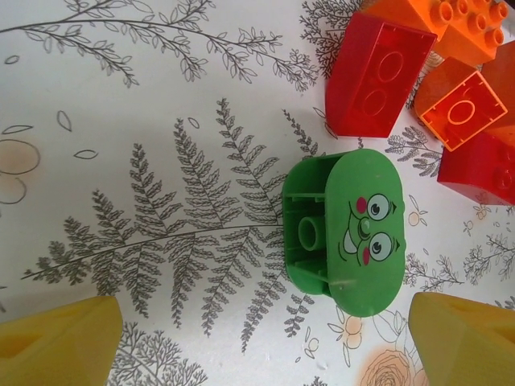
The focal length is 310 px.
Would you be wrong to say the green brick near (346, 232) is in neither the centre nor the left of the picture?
No
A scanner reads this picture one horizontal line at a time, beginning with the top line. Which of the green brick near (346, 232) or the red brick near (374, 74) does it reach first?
The red brick
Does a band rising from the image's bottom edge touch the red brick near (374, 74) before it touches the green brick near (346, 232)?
No
